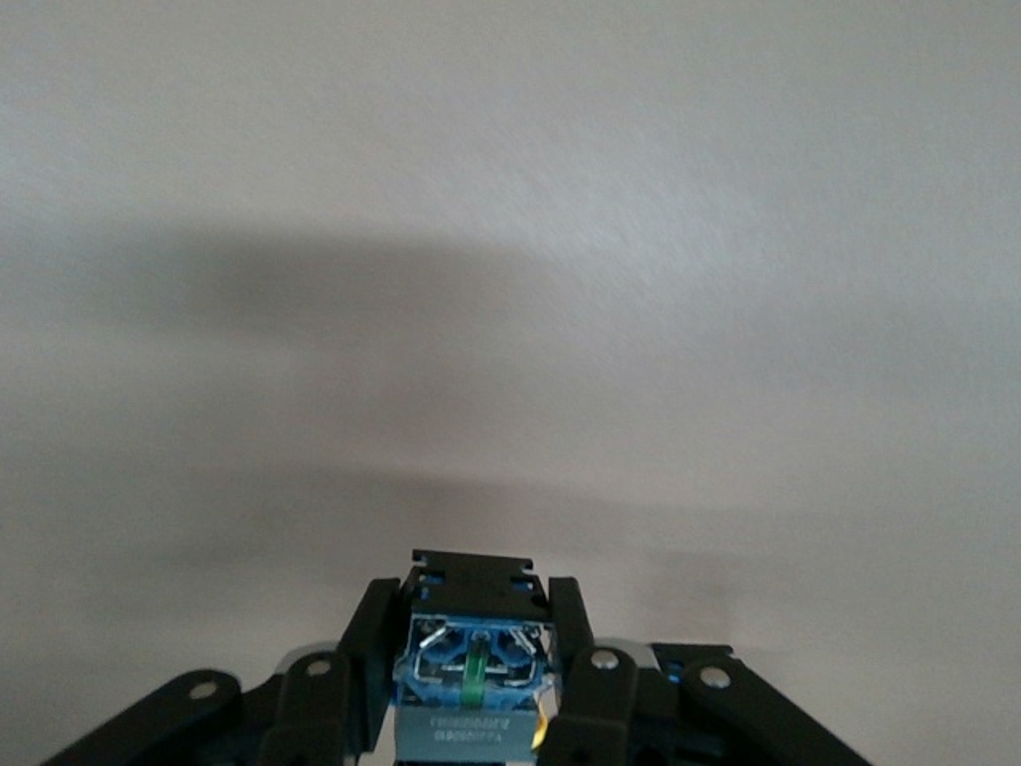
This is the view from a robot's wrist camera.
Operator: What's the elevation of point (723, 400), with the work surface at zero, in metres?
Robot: 0.000
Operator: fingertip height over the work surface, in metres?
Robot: 0.061
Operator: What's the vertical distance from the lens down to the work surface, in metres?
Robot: 0.209
